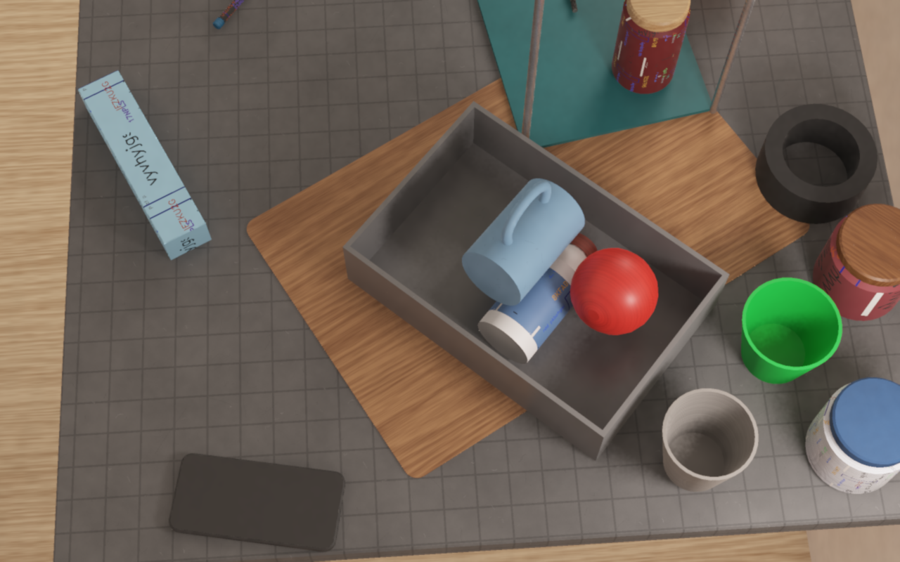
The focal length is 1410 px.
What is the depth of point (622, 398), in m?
1.336
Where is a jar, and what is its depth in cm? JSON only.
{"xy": [857, 436], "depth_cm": 122.8}
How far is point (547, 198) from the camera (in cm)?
128.6
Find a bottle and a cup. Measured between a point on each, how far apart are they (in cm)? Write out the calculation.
Bottle: at (536, 307), depth ≈ 131.1 cm
Cup: at (707, 439), depth ≈ 132.1 cm
Offset across the image ≈ 20.3 cm
Depth offset = 132.1 - 131.1 = 1.0 cm
Straight-line distance = √(offset across the image² + depth offset²) = √(20.3² + 1.0²) = 20.3 cm
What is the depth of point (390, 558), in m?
2.208
